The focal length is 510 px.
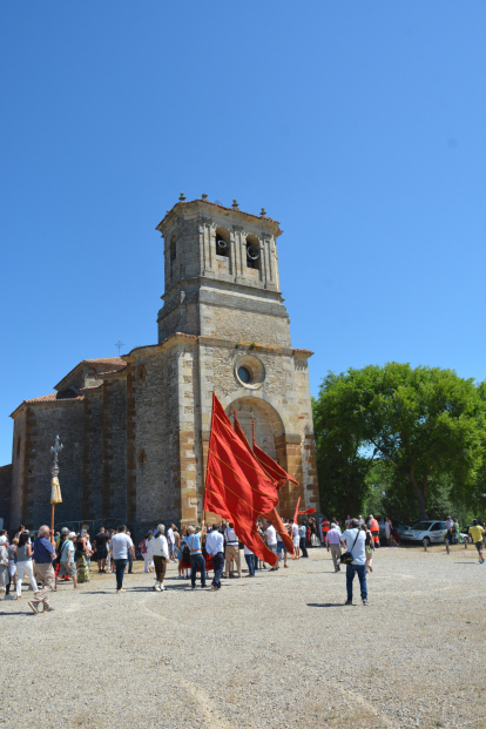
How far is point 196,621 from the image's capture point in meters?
8.37

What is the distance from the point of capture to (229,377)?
74.9 feet

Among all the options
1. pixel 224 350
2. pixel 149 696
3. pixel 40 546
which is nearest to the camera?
pixel 149 696

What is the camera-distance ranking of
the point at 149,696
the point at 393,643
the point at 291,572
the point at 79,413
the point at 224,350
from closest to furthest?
the point at 149,696 → the point at 393,643 → the point at 291,572 → the point at 224,350 → the point at 79,413

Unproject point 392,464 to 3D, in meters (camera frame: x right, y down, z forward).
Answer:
(9.79, 6.52, 33.66)

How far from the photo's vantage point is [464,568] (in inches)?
585

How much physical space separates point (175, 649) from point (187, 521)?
13.2 m

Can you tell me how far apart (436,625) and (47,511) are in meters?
22.6

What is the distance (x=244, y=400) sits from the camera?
77.0 feet

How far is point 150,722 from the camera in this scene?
176 inches

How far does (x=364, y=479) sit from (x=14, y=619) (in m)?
27.5

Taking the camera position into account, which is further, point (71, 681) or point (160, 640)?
point (160, 640)

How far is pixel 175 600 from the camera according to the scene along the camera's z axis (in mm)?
10531

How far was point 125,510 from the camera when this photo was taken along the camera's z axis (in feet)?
78.3

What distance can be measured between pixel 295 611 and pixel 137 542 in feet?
45.4

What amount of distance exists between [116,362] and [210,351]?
39.1 feet

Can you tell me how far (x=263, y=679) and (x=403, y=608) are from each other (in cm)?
442

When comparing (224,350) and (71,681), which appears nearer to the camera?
(71,681)

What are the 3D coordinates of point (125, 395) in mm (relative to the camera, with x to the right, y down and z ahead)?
(-5905, 1528, 25766)

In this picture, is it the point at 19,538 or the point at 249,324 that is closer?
the point at 19,538

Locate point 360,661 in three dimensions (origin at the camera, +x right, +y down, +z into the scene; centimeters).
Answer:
(134, 338, 586)

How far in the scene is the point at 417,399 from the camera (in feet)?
89.0

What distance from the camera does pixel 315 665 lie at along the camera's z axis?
5.80 m
